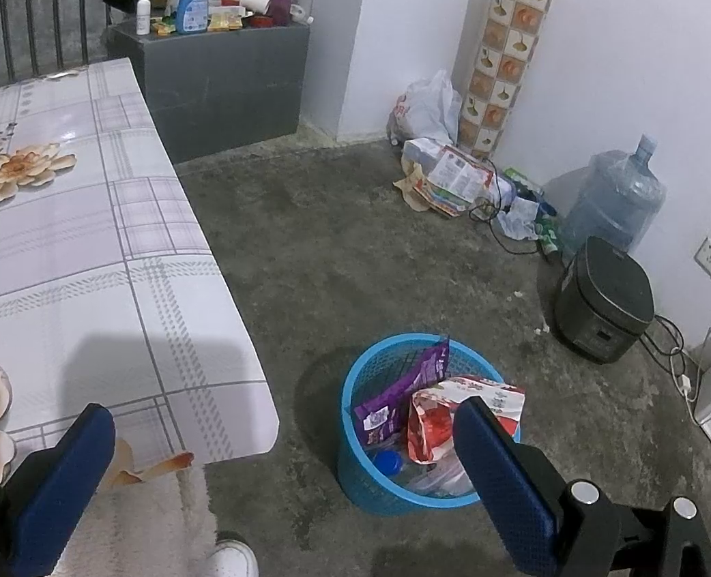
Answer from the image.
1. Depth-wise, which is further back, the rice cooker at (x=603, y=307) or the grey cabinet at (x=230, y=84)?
The grey cabinet.
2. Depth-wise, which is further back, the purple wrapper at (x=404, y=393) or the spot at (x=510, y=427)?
The purple wrapper at (x=404, y=393).
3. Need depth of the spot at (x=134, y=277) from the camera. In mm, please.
228 millimeters.
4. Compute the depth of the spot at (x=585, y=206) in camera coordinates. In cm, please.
115.8 centimeters.
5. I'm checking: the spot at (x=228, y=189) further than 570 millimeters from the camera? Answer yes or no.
Yes.
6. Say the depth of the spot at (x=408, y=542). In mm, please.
594 millimeters.
